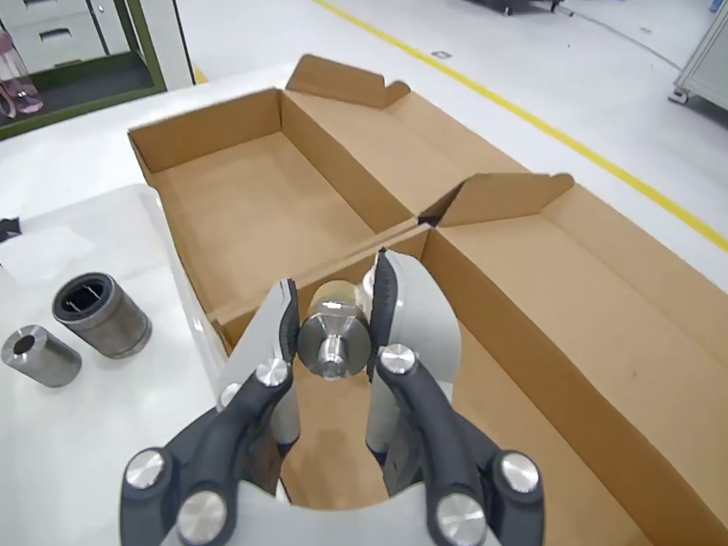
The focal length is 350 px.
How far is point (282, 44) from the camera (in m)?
2.28
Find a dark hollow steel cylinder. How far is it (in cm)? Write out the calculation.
Location: (94, 306)
Endpoints: (67, 282), (137, 352)
Apparent size = √((137 - 67)² + (352 - 282)²) = 99 px
Actual size ≈ 8.4 cm
Distance from the camera = focal length × actual size / apparent size = 350 × 8.4 / 99 = 29.7 cm
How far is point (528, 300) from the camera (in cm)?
28.6
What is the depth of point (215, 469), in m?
0.07
